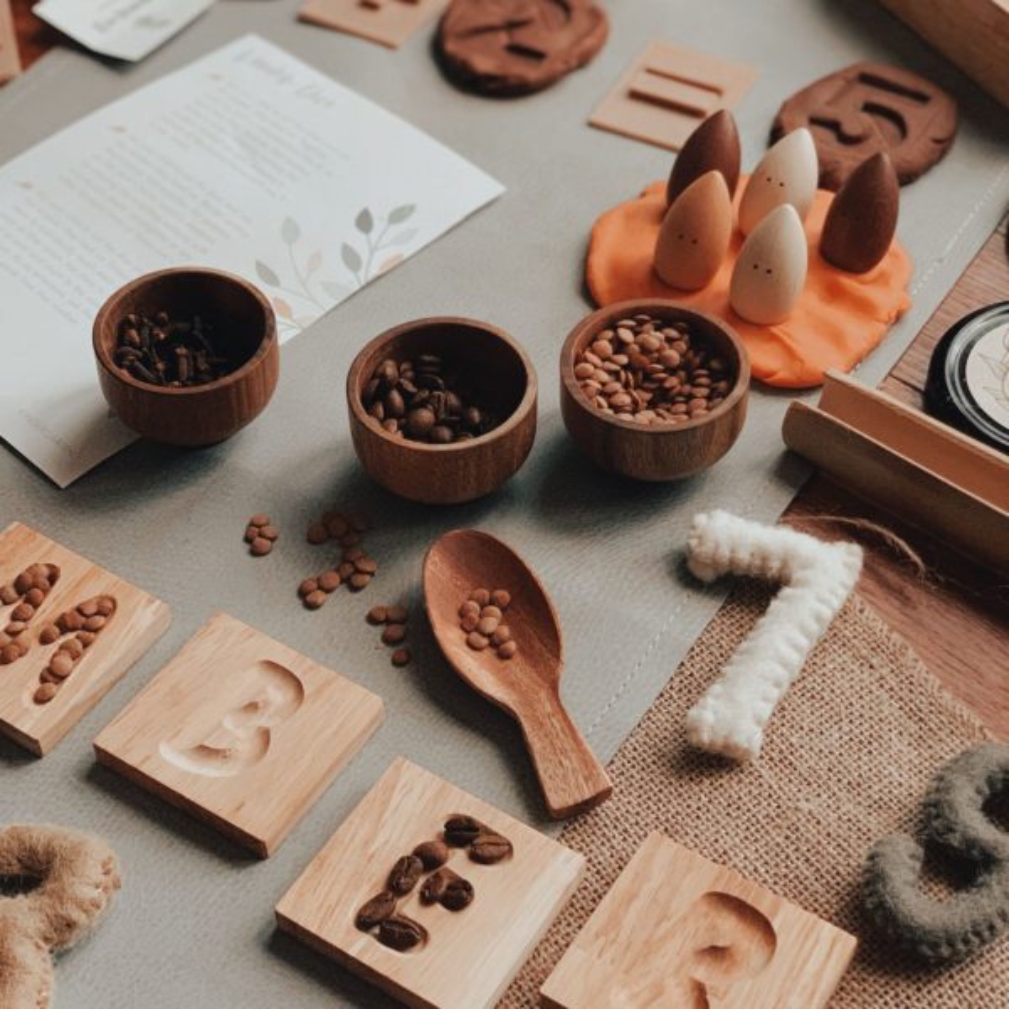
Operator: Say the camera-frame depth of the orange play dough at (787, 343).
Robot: about 26.8 inches
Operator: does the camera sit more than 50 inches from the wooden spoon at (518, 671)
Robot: no
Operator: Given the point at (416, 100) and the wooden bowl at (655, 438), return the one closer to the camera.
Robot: the wooden bowl at (655, 438)
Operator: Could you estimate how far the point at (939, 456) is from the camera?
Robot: about 25.2 inches
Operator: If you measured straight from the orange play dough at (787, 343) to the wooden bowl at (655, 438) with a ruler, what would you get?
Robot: about 3.2 inches
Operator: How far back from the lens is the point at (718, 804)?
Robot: about 22.9 inches
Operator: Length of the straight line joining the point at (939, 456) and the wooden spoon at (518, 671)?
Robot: about 5.5 inches
